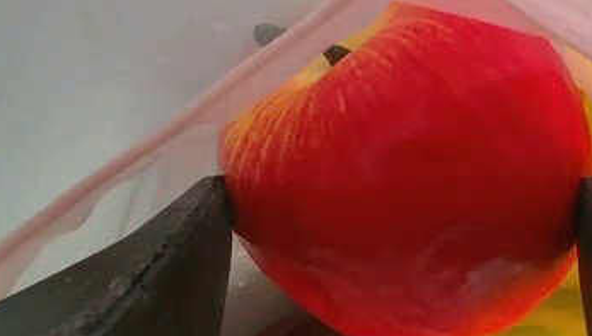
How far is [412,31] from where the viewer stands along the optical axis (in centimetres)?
13.1

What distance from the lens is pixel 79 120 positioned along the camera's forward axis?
0.17 m

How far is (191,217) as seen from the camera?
0.406ft

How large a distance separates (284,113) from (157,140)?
0.05 metres

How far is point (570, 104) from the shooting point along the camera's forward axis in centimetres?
13.2

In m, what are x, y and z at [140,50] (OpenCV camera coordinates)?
(-0.036, -0.028, 0.179)

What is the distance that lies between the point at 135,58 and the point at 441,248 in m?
0.09

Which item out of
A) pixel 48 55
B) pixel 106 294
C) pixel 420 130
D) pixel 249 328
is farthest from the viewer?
pixel 249 328

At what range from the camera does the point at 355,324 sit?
0.14m

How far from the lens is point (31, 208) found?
17.0cm

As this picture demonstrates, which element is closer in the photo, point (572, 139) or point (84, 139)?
point (572, 139)

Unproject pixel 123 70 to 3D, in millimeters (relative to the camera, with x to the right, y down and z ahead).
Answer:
(-39, -23, 178)

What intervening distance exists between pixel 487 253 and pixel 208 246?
48mm

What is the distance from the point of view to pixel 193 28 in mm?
185

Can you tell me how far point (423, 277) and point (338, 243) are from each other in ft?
0.05

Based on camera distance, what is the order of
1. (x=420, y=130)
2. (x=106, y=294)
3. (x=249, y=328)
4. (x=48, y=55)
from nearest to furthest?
(x=106, y=294) → (x=420, y=130) → (x=48, y=55) → (x=249, y=328)

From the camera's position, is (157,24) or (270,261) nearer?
(270,261)

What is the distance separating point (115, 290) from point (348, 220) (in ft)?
0.15

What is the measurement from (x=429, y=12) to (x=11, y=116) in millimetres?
91

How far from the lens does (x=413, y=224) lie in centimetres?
12.7

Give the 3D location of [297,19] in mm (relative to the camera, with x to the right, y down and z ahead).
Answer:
(1, -40, 199)

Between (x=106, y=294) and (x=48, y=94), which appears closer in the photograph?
(x=106, y=294)

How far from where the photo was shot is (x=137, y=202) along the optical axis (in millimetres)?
181
